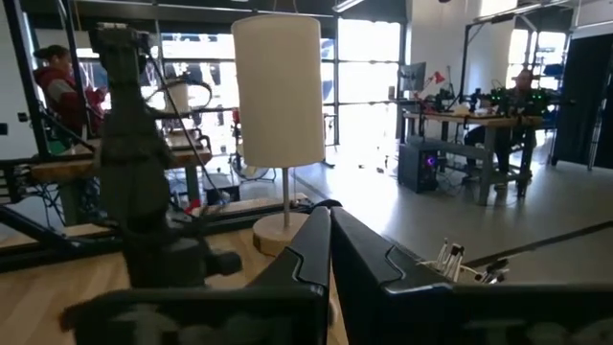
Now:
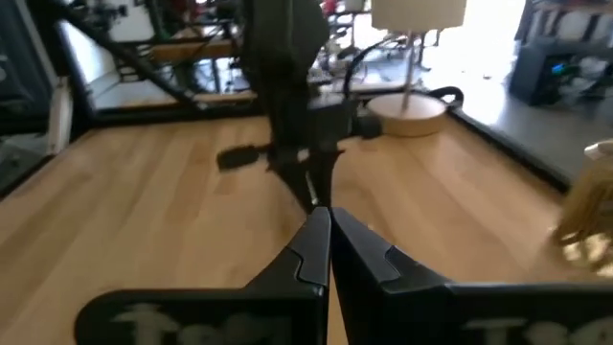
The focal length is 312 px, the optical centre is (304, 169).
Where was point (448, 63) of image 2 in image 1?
[348, 159]
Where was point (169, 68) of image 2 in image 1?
[54, 186]
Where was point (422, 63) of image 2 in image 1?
[326, 161]
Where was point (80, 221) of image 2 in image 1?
out of view
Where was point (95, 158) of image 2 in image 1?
out of view
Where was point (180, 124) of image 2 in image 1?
[44, 267]
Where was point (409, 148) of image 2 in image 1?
hidden
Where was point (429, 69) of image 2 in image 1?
[333, 165]
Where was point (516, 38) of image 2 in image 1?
[396, 137]
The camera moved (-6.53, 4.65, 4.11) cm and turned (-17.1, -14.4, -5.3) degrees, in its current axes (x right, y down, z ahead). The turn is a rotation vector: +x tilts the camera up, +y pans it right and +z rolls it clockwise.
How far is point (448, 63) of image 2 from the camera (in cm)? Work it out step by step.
In image 1: (348, 159)
Lens distortion: small
Corrected for the turn = (348, 159) rotated by (17.1, 14.4, 5.3) degrees = (444, 66)
Disparity in x = 444 − 448 = -4 px, too small to triangulate
Depth by eye ≈ 430.8 cm
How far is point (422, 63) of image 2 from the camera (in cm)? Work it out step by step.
In image 1: (326, 161)
Lens distortion: small
Corrected for the turn = (326, 161) rotated by (17.1, 14.4, 5.3) degrees = (417, 67)
Disparity in x = 417 − 422 = -5 px, too small to triangulate
Depth by eye ≈ 436.1 cm
